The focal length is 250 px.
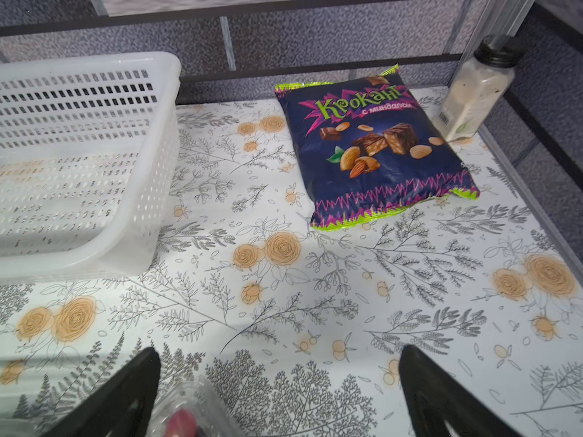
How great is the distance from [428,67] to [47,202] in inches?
24.47

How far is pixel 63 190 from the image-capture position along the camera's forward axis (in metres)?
0.306

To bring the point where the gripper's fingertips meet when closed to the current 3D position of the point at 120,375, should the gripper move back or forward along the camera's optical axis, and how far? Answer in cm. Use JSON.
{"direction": "back", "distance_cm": 2.2}

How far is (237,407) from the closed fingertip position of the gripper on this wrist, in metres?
0.138

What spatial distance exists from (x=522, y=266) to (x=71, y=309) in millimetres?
451

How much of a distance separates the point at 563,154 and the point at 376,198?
0.827 ft

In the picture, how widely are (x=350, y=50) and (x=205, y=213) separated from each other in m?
0.352

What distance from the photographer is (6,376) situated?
19.9 cm

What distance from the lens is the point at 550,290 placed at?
24.4 cm

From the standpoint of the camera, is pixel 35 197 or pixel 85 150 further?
pixel 85 150

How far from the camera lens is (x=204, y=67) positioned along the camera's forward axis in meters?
0.406

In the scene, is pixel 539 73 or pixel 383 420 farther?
pixel 539 73

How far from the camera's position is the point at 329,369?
0.207 meters

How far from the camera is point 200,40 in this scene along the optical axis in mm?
380

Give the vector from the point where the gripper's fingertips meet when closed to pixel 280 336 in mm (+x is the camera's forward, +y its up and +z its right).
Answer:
(125, -48, -5)

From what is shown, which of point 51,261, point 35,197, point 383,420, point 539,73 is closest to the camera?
point 51,261

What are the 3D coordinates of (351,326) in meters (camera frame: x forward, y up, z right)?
(0.225, -0.091, 0.053)

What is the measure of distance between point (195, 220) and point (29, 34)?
0.384 metres

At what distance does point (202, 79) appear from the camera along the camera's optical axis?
41.7 centimetres

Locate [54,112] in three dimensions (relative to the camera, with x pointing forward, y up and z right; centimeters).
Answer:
(31.4, 13.5, -32.5)

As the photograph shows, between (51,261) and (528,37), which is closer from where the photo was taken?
(51,261)

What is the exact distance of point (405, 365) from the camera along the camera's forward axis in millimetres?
94

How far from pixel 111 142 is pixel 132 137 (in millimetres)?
33

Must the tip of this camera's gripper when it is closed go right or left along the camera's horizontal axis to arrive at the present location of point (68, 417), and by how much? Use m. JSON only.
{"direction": "left", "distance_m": 0.051}

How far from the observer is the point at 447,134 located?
34.6 centimetres

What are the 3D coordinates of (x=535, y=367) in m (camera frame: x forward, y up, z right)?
(0.210, -0.113, 0.197)

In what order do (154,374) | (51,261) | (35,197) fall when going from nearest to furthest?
(154,374)
(51,261)
(35,197)
